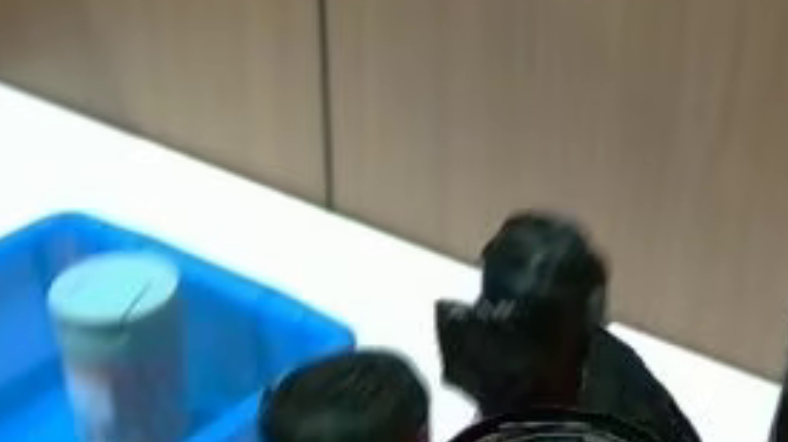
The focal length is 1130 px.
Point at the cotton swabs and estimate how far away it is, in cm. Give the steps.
Location: (118, 357)
Edge pixels: (67, 371), (181, 360)
Apparent span = √((181 - 67)² + (371 - 360)²) = 115 px
Real span ≈ 4.3 cm
Depth = focal length · real span / apparent span = 1130 · 4.3 / 115 = 42.3 cm
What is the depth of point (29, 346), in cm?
51.1
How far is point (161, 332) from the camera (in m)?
0.44
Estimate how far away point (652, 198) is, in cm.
54.6
